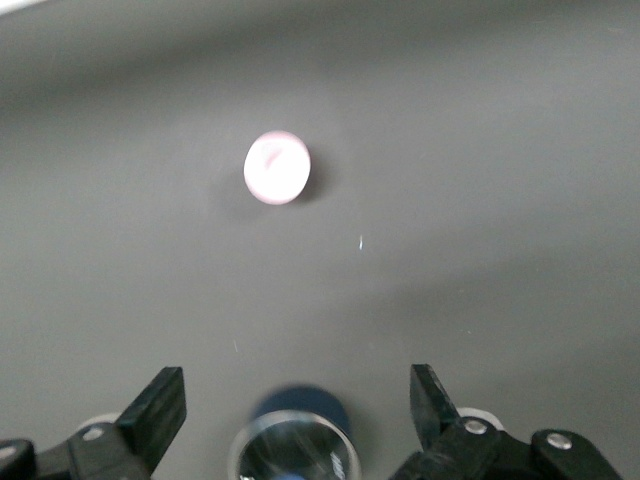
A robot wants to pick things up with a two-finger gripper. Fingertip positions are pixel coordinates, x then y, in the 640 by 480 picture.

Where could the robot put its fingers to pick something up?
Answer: [[242, 174], [311, 186]]

